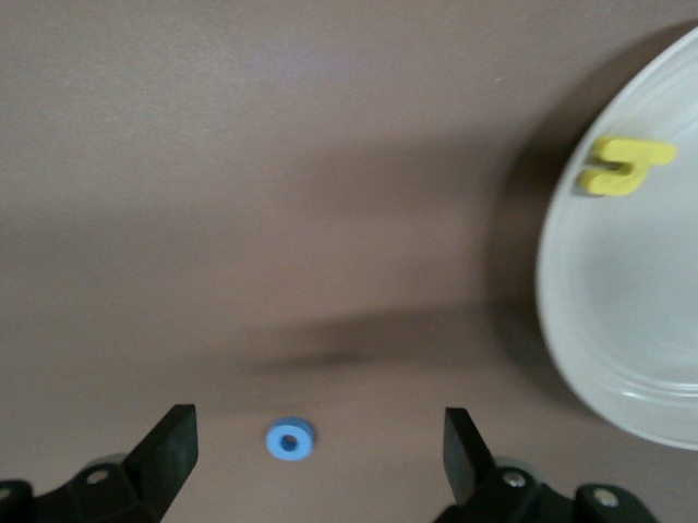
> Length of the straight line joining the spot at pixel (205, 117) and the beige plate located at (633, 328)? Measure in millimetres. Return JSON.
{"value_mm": 224}
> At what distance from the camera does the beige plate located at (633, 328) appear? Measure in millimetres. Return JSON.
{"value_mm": 203}
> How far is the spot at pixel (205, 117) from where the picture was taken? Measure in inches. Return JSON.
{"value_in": 7.3}
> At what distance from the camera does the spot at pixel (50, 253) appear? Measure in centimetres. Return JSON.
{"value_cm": 20.9}
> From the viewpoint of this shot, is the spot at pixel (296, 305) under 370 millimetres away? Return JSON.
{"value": true}
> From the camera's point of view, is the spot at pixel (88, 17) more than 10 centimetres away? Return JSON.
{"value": true}
